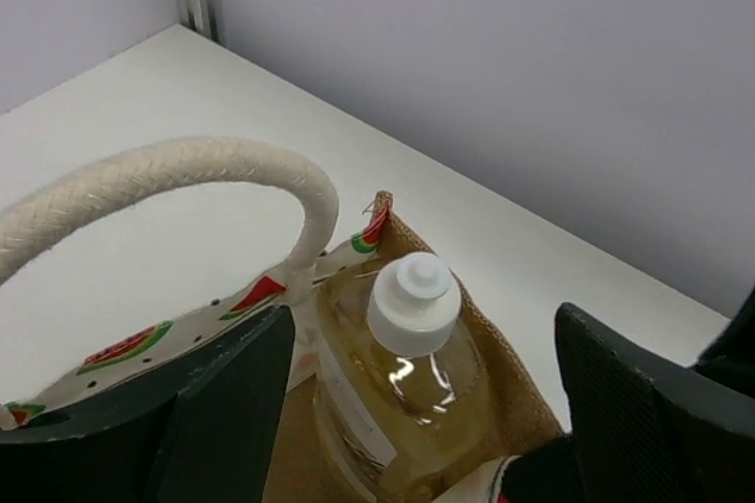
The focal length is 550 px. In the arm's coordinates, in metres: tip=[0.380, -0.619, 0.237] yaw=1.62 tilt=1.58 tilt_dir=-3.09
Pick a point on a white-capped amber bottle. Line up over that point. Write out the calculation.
White-capped amber bottle: at (401, 389)
Spot straight below the gripper: (389, 424)
Offset right in the picture ≈ 0.003 m
Offset up in the picture ≈ 0.009 m
Picture right, in the arm's axes = (cos(yaw), sin(yaw)) = (cos(1.62), sin(1.62)) = (-0.049, 0.999)
Picture up, in the arm's axes = (-sin(yaw), cos(yaw)) = (-0.999, -0.049)
Move = offset right * picture right + offset up * picture up = 0.003 * (-0.049, 0.999) + 0.009 * (-0.999, -0.049) = (-0.009, 0.003) m
New position = tip + move = (0.380, -0.619) + (-0.009, 0.003) = (0.371, -0.616) m
Distance to move = sqrt((-0.009)^2 + 0.003^2) = 0.009 m
Lined up before the move (within 0.02 m)? 0.009 < 0.02, so yes
